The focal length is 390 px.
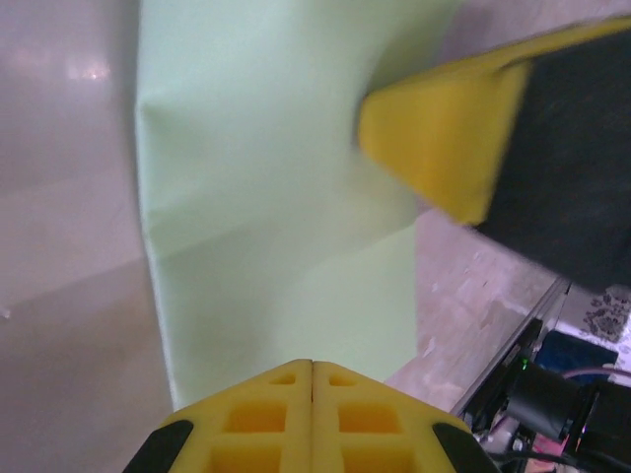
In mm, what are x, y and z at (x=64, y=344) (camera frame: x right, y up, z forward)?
(-42, -18, 66)

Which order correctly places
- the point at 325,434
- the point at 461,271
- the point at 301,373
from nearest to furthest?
1. the point at 325,434
2. the point at 301,373
3. the point at 461,271

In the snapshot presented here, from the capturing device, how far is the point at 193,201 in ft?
0.249

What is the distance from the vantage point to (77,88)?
56mm

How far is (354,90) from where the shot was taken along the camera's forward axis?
3.90 inches

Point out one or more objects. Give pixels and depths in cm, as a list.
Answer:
- paper (266, 197): 8.9 cm

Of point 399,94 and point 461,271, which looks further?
point 461,271

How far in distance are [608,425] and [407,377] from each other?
0.848 feet

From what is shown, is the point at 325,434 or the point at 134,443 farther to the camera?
the point at 134,443

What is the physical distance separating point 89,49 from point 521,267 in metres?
0.333

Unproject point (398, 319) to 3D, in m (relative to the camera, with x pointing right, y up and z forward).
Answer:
(0.039, -0.034, 0.167)

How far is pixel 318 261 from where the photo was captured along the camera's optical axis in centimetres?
11.2

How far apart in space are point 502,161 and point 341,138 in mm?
40

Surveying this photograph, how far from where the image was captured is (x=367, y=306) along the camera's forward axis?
14.2 centimetres

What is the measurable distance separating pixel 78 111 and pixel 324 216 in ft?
0.211

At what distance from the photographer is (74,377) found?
0.070 m

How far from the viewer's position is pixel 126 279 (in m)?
0.071

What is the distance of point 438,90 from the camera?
8.3 centimetres
